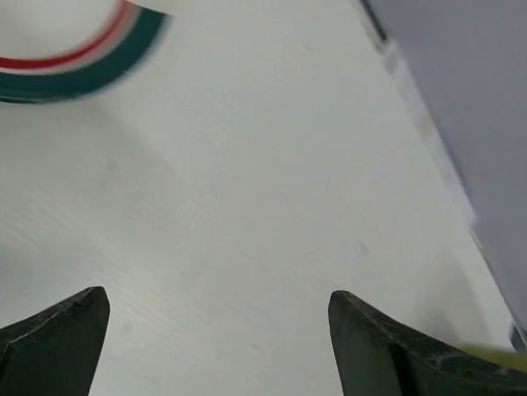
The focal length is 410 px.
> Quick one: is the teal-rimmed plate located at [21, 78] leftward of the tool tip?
Yes.
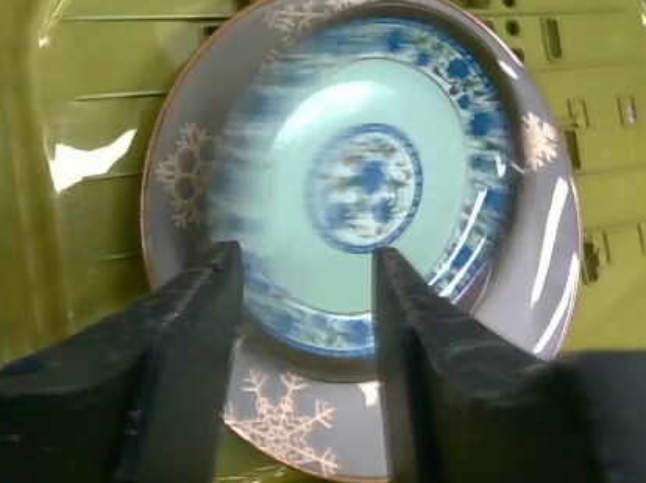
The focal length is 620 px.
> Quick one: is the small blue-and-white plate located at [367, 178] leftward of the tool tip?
No.
